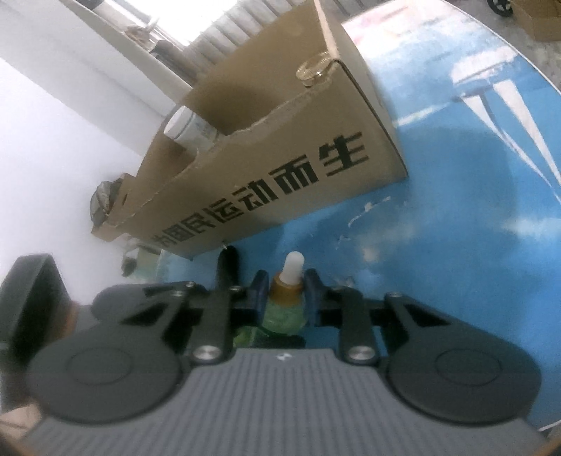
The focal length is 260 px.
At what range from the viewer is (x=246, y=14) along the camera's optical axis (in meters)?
1.648

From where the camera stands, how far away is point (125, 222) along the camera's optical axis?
260mm

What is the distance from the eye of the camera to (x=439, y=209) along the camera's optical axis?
163 mm

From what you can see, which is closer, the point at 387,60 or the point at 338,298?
the point at 338,298

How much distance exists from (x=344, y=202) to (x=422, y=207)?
0.070 metres

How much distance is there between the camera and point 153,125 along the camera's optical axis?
114.9 cm

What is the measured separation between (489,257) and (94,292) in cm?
177.5

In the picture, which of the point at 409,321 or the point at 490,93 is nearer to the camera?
the point at 409,321

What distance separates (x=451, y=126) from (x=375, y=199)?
3.75 inches

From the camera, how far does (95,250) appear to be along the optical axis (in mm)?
1305

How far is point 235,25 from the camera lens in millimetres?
1738

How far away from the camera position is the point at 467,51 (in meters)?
0.193

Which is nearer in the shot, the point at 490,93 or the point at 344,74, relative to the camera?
the point at 344,74

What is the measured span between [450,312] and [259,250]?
187 mm

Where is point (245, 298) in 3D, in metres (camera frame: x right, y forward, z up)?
(-0.015, 0.096, -0.032)

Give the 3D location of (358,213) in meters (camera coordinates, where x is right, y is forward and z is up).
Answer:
(0.060, 0.208, 0.002)

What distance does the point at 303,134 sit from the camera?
6.03 inches

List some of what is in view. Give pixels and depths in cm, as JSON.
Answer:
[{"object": "white jar", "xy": [189, 128], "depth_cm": 34.0}, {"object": "white rubber bulb", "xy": [293, 268], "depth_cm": 12.8}]
